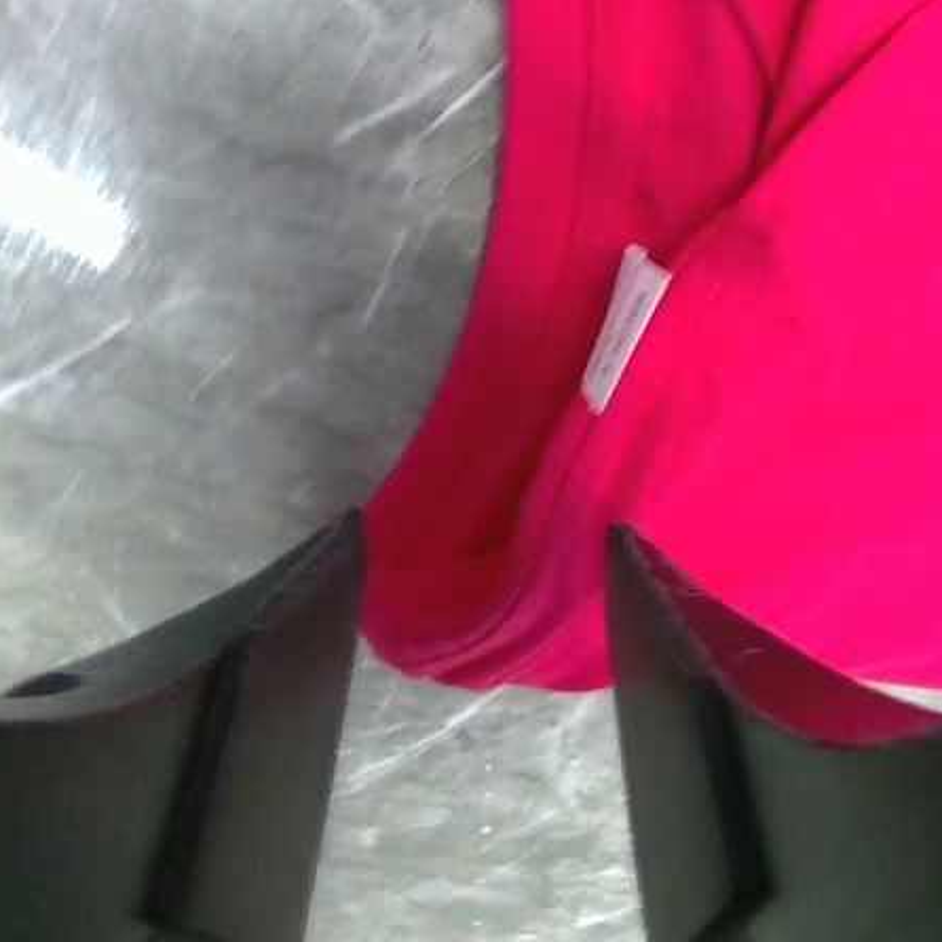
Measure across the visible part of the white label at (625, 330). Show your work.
Actual size ≈ 3.1 cm
Endpoints: (598, 413), (650, 259)
Size in pixels = √((650 − 598)² + (413 − 259)²) = 163 px
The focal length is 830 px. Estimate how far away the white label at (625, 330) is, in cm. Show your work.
Depth = focal length × actual size / size in pixels = 830 × 3.1 / 163 = 15.8 cm
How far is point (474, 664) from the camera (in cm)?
17.9
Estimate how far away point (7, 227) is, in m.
0.135
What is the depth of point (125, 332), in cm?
14.8
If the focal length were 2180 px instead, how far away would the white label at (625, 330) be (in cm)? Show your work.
Depth = focal length × actual size / size in pixels = 2180 × 3.1 / 163 = 41.5 cm
